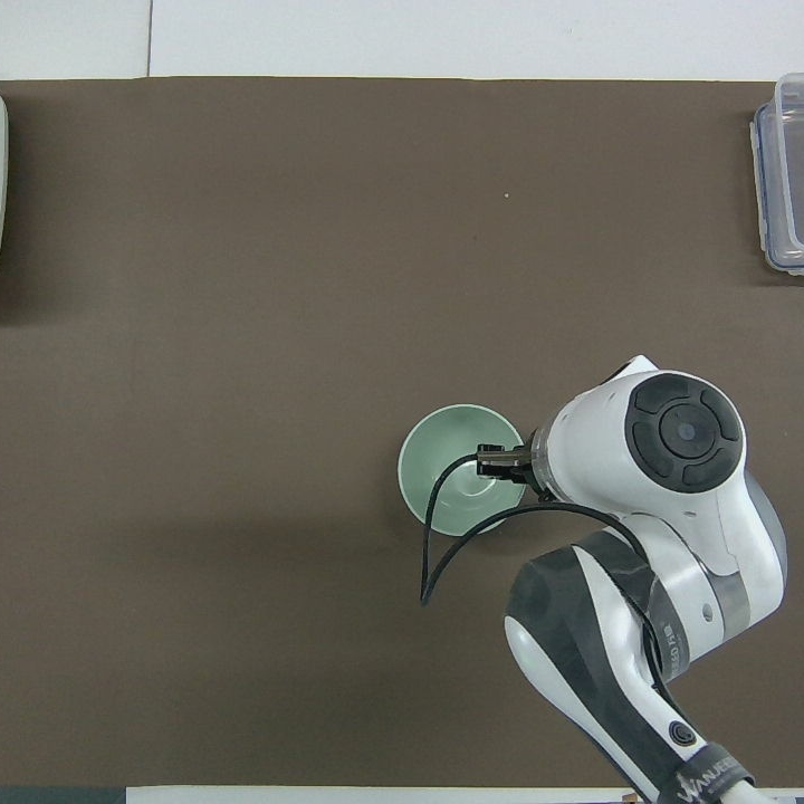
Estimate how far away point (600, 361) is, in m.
0.866
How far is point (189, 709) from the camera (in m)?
0.818
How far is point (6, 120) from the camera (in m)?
0.868
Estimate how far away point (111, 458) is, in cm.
84.5
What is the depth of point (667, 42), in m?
0.911
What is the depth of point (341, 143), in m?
0.891
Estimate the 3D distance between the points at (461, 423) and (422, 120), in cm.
36.4
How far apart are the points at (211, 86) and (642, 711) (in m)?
0.821
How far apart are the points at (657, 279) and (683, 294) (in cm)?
3.5
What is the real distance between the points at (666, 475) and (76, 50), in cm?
88.7
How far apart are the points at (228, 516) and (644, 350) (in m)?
0.502
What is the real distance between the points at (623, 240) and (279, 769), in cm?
69.5
